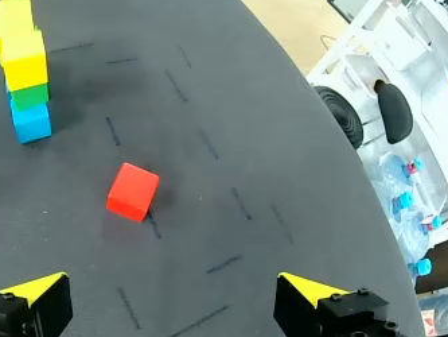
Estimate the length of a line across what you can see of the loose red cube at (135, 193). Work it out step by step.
True size ~ 3.2 cm
Edge pixels: (111, 184), (153, 200)
Size in pixels = sqrt((153 - 111)**2 + (200 - 184)**2) = 45 px
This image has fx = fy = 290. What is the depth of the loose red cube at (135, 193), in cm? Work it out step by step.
Distance from the camera = focal length * true size / size in pixels = 290 * 3.2 / 45 = 20.6 cm
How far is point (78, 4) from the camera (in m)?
0.316
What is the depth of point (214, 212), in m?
0.247
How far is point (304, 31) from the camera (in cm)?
188.4
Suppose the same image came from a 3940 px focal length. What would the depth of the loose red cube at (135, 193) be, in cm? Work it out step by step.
Distance from the camera = focal length * true size / size in pixels = 3940 * 3.2 / 45 = 280.2 cm
